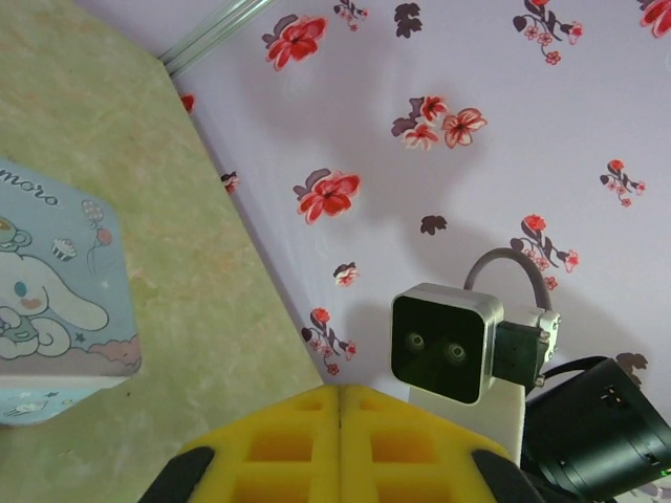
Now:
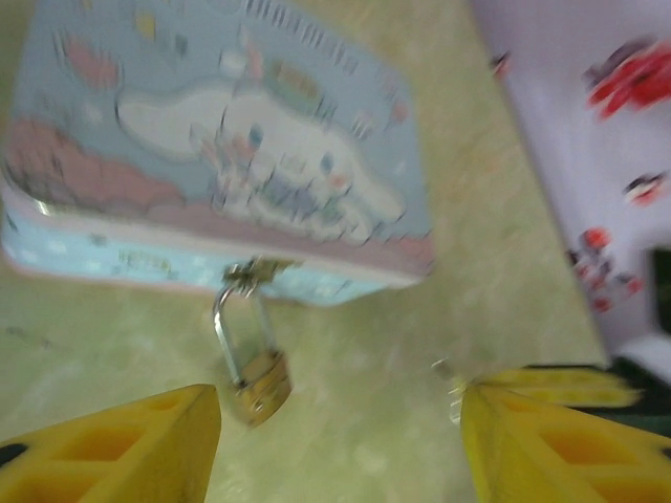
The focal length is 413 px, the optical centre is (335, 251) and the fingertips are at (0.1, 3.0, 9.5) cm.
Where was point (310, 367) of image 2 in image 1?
[16, 493]
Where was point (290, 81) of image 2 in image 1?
out of view
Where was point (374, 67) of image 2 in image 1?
[79, 200]
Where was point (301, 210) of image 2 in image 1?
out of view
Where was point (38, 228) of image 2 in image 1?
out of view
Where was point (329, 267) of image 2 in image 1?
[23, 383]
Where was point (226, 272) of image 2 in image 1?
out of view
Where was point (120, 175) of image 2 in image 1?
out of view
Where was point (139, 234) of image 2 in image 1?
out of view
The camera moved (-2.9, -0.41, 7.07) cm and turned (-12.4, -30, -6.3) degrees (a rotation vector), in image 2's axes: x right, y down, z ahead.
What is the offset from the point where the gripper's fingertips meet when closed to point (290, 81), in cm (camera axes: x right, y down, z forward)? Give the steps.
Match in image 1: out of view, so can't triangulate
Depth ≈ 18.0 cm
Right of the camera = (x − centre x) × depth ÷ focal length = (290 − 335) × 18.0 ÷ 413 = -2.0 cm
Down from the camera = (y − centre y) × depth ÷ focal length = (81 − 251) × 18.0 ÷ 413 = -7.4 cm
Offset = (right, down, depth) − fingertips = (-2.0, -7.4, 18.0) − (0.1, 3.0, 9.5) = (-2.1, -10.4, 8.5) cm
If I closed now, would that point be between the fingertips? no
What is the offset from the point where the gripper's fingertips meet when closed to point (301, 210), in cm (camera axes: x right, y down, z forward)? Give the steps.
Match in image 1: out of view, so can't triangulate
Depth ≈ 16.2 cm
Right of the camera = (x − centre x) × depth ÷ focal length = (301 − 335) × 16.2 ÷ 413 = -1.3 cm
Down from the camera = (y − centre y) × depth ÷ focal length = (210 − 251) × 16.2 ÷ 413 = -1.6 cm
Offset = (right, down, depth) − fingertips = (-1.3, -1.6, 16.2) − (0.1, 3.0, 9.5) = (-1.4, -4.6, 6.7) cm
If I closed now, would that point be between the fingertips? no
